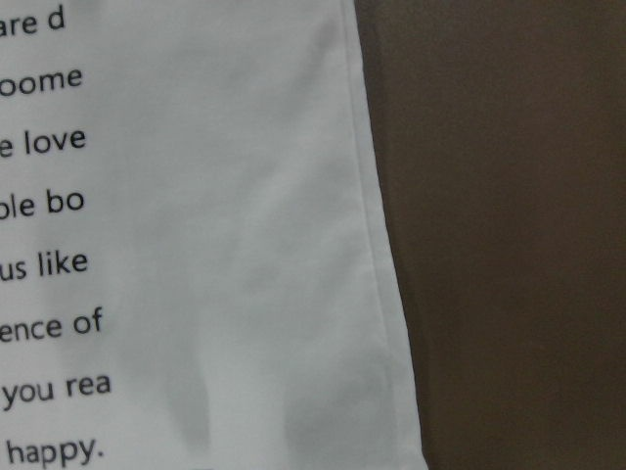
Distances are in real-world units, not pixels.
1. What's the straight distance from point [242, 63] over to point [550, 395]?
0.160 metres
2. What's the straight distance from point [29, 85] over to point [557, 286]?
0.204 metres
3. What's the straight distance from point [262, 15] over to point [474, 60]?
0.077 metres
